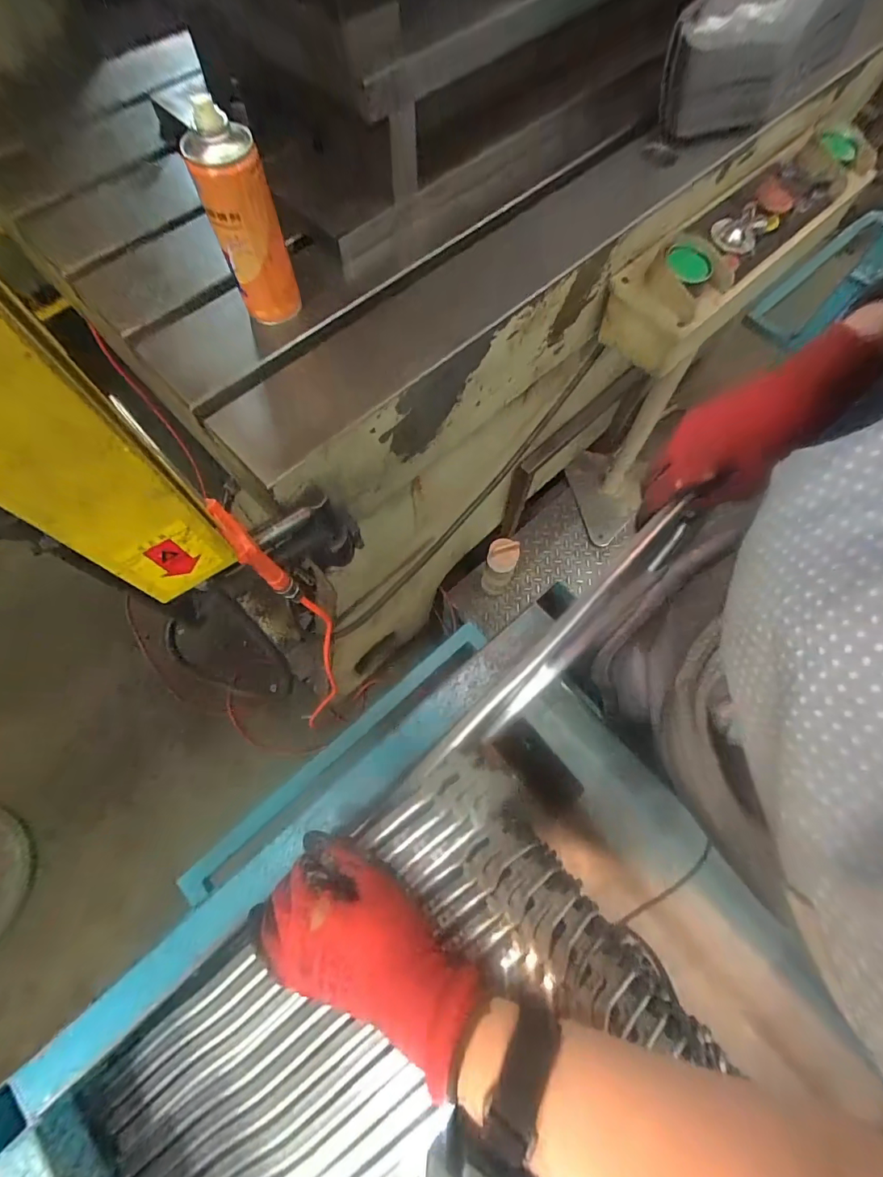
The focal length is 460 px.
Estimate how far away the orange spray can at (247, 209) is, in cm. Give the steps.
Edge pixels: (194, 94), (290, 320)
Physical span: about 24.4 cm
Apparent span = sqrt((290 - 194)^2 + (320 - 94)^2) = 246 px
Distance = focal length * physical span / apparent span = 460 * 24.4 / 246 = 45.6 cm
